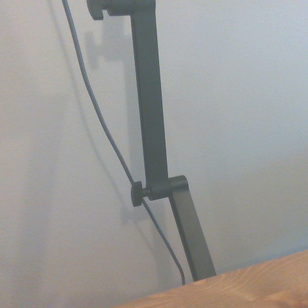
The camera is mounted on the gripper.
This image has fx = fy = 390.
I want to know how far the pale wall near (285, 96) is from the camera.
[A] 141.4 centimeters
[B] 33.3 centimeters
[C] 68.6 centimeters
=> [C] 68.6 centimeters
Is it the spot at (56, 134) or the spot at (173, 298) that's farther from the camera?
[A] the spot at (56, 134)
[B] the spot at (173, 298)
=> [A] the spot at (56, 134)
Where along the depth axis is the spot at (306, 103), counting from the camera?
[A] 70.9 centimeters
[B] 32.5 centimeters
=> [A] 70.9 centimeters
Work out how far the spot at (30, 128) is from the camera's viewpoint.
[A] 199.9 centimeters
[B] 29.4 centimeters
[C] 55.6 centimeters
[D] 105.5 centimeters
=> [C] 55.6 centimeters
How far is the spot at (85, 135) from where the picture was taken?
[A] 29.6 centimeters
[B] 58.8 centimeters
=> [B] 58.8 centimeters
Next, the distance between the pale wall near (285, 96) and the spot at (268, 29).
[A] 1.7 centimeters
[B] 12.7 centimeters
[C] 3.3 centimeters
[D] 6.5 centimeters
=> [B] 12.7 centimeters
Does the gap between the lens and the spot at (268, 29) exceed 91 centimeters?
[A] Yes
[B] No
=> [B] No
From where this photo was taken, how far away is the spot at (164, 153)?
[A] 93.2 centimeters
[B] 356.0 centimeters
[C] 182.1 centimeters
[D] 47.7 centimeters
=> [D] 47.7 centimeters
